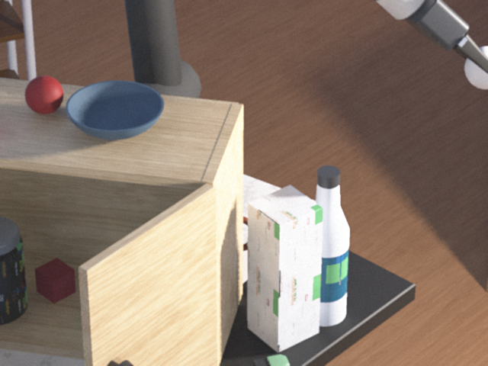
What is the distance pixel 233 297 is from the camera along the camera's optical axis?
2334 millimetres

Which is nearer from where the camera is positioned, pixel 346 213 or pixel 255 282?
pixel 255 282

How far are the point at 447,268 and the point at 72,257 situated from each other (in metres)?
1.521

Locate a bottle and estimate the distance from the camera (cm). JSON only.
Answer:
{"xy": [332, 248], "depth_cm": 227.4}

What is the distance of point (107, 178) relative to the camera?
2.114 metres

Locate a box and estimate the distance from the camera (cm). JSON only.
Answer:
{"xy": [284, 268], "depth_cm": 222.5}

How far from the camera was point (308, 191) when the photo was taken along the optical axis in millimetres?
4033

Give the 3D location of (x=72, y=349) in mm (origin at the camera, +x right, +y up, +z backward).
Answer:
(-225, -219, -2281)

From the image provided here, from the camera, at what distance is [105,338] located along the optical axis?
2014 mm

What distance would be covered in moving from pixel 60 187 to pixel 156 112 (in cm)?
24.9

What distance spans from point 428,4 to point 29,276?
0.674 meters

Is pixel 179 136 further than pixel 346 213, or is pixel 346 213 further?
pixel 346 213

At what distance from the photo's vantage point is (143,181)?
82.90 inches

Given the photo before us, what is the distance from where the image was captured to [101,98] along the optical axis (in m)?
2.218

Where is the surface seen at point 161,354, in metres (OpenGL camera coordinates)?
(-0.101, -0.210, -2.120)

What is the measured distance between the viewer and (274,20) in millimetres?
4722

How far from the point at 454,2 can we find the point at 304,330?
8.664 ft

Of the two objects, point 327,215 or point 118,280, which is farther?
point 327,215

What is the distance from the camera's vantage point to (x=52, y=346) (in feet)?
7.500
